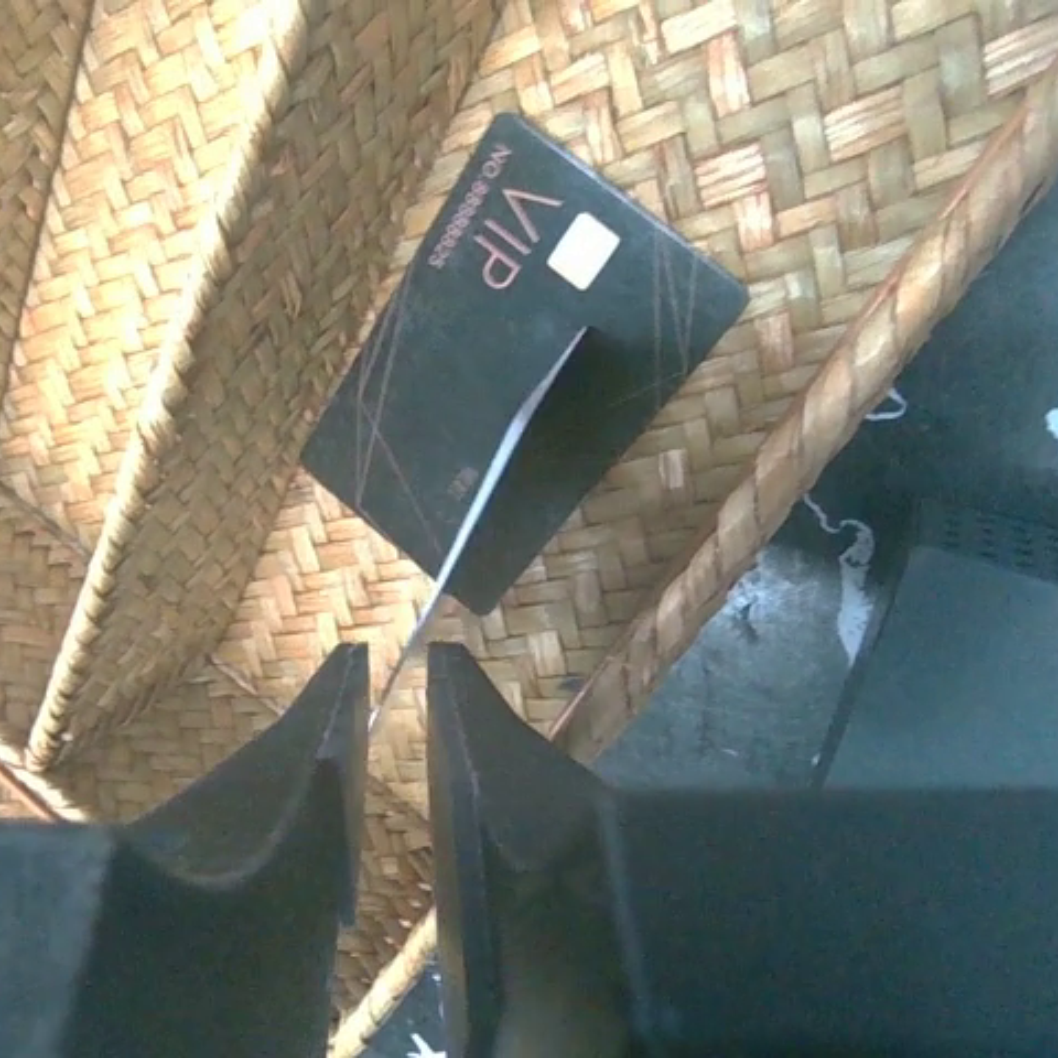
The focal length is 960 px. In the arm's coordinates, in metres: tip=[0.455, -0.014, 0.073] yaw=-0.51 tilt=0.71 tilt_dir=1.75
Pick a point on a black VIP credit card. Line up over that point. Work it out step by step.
Black VIP credit card: at (444, 309)
Going straight down, the gripper lands at: (522, 553)
Gap right in the picture ≈ -0.017 m
Gap up in the picture ≈ 0.048 m
Picture right, in the arm's axes = (cos(yaw), sin(yaw)) = (cos(-0.51), sin(-0.51)) = (0.873, -0.488)
Picture up, in the arm's axes = (-sin(yaw), cos(yaw)) = (0.488, 0.873)
Move = gap right × picture right + gap up × picture up = -0.017 × (0.873, -0.488) + 0.048 × (0.488, 0.873) = (0.009, 0.050) m
Goal = tip + move = (0.455, -0.014) + (0.009, 0.050) = (0.464, 0.036) m
Length of the move = √(0.009² + 0.050²) = 0.051 m
Already lined up (within 0.02 m)? 0.051 ≥ 0.02, so no
